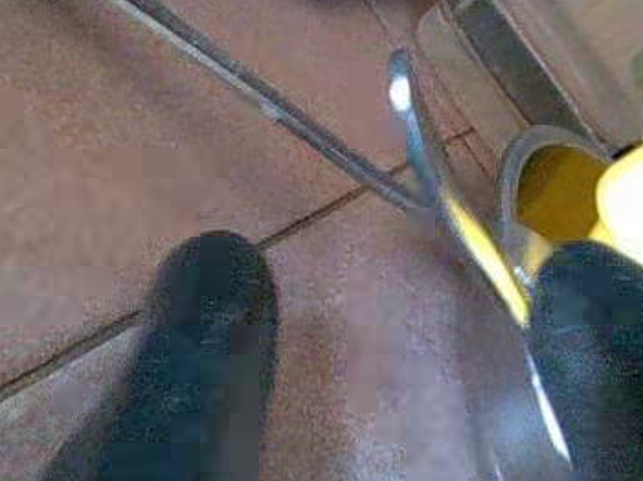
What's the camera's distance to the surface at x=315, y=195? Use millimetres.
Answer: The camera is 157 millimetres from the surface at x=315, y=195.
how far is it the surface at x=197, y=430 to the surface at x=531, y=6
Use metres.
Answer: Somewhere around 0.209 metres.
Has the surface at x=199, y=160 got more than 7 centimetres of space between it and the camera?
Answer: yes
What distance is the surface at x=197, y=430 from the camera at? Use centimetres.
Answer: About 7.0 centimetres.
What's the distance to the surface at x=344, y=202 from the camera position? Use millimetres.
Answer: The camera is 163 millimetres from the surface at x=344, y=202.
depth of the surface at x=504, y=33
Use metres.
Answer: Maybe 0.226 metres.
